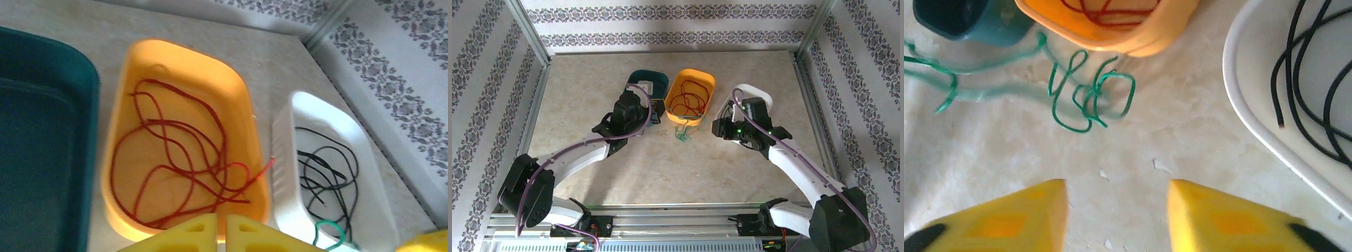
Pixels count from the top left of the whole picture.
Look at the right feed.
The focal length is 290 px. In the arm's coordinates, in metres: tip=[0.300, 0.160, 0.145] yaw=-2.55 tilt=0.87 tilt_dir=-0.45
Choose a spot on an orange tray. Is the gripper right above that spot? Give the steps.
Orange tray: pixel (1123, 37)
Spot straight below the gripper: (1212, 176)
Offset right in the image ≈ -0.033 m
Offset up in the image ≈ 0.087 m
Image right, in the arm's axes = (cos(yaw), sin(yaw)) = (cos(-2.55), sin(-2.55)) = (-0.830, -0.558)
Image up, in the arm's axes = (-sin(yaw), cos(yaw)) = (0.558, -0.830)
Move = offset right · image right + offset up · image up = -0.033 · (-0.830, -0.558) + 0.087 · (0.558, -0.830) = (0.076, -0.054) m
Goal = tip + move = (0.300, 0.160) + (0.076, -0.054) = (0.376, 0.106) m
Length of the move = √(0.076² + (-0.054)²) = 0.093 m
Lined up (within 0.02 m)? 0.093 ≥ 0.02, so no
